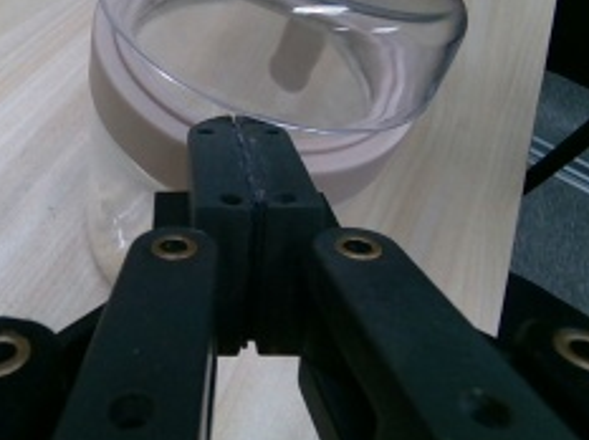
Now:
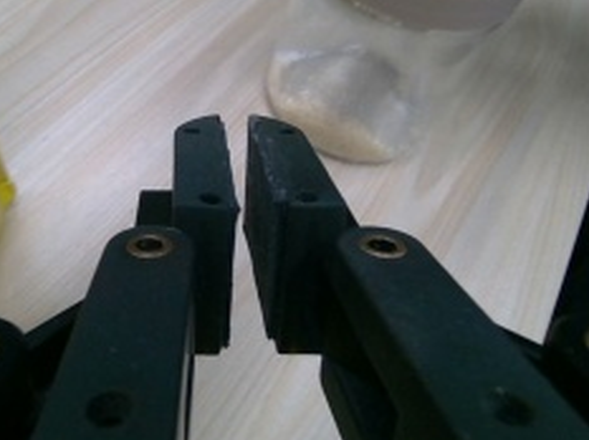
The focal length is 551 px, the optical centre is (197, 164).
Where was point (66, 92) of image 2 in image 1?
out of view
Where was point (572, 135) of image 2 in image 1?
[476, 233]
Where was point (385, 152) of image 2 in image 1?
hidden
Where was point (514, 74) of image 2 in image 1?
[407, 154]
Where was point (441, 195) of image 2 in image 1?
hidden
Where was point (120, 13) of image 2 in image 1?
out of view
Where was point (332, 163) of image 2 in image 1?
hidden
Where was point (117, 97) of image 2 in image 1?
out of view
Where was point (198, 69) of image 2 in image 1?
out of view
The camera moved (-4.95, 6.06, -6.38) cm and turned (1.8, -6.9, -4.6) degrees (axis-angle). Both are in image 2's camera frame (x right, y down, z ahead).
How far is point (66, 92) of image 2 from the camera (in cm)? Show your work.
Same point in image 1: out of view, so can't triangulate
Estimated depth ≈ 25.2 cm
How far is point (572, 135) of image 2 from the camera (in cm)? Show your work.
Same point in image 1: (476, 233)
Lens distortion: small
Corrected for the turn = (476, 233) rotated by (-1.8, 6.9, 4.6) degrees = (559, 283)
Disparity in y = 283 - 135 = 148 px
Pixels from centre = 283 - 164 = 119 px
Depth = (focal length * move down - pixels from centre * move ahead) / disparity = (551 * 6.06 - 119 * (-6.38)) / 148 = (3339.06 - (-759.22)) / 148 = 4098.28 / 148 = 27.7 cm
